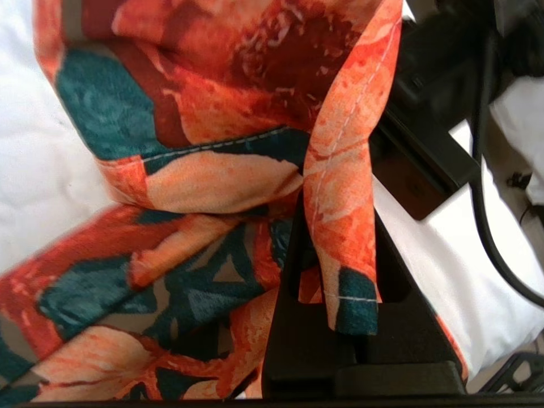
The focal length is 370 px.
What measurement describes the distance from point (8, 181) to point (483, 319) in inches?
21.78

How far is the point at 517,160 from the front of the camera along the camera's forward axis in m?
0.97

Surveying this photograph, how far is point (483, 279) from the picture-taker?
466mm

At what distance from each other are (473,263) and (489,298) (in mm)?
52

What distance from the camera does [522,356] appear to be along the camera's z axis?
47.4 centimetres

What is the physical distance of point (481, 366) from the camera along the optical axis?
0.46m

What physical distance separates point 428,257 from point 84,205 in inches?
15.37

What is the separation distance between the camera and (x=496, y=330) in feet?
1.54

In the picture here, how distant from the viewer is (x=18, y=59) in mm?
379

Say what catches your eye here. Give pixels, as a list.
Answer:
- black cable [491, 251]
- shirt [341, 170]

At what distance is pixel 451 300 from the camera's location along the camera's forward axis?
0.45 meters

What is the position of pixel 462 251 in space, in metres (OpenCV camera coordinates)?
(0.251, 0.063, 0.465)

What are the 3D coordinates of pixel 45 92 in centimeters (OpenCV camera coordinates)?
(-22.0, -10.9, 37.7)

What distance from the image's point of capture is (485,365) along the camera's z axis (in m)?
0.46

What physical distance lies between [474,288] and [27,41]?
0.58m
